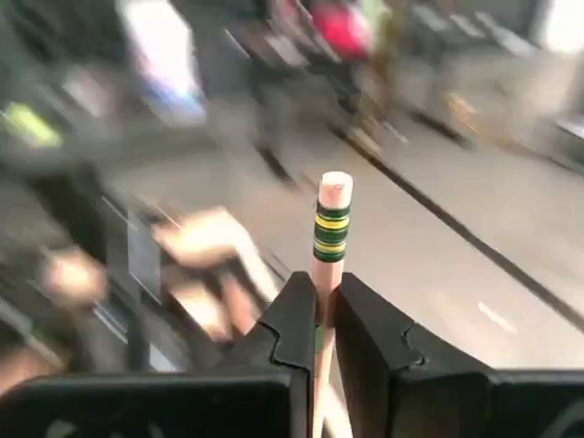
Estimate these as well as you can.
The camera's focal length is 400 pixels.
Q: How far does the camera sit from the point at (158, 186)?
A: 1.20 meters
B: 2.60 meters
C: 0.55 meters
D: 5.66 meters
A: B
Q: The point at (274, 49) and the point at (542, 33): which one is nearer to the camera?
A: the point at (274, 49)
B: the point at (542, 33)
A: A
Q: Is the point at (229, 107) more remote from the camera than the point at (133, 330)?
A: No
B: Yes
A: B
Q: Checking: how far is the point at (274, 49) from the point at (352, 80)?
A: 0.71 meters
B: 1.39 meters
A: A
Q: Guess how far the point at (352, 80) is from the lens.
A: 4.40 meters
B: 3.07 meters
A: B
Q: Estimate how far from the lens the point at (305, 127) is.
A: 5.56 meters
B: 9.00 meters
C: 3.43 meters
D: 2.12 meters
A: C
Q: dist the point at (229, 107) to the point at (305, 127)?
A: 0.75 meters
B: 0.36 meters
A: A
